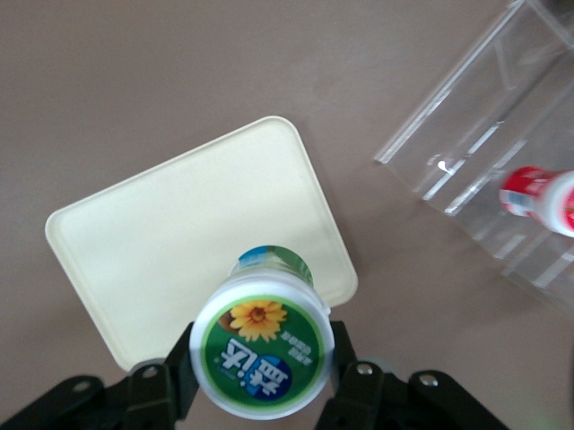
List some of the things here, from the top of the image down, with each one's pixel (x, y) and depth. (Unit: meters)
- clear plastic container: [506, 107]; 0.414 m
- red and white bottle: [546, 196]; 0.290 m
- white rectangular tray: [143, 254]; 0.480 m

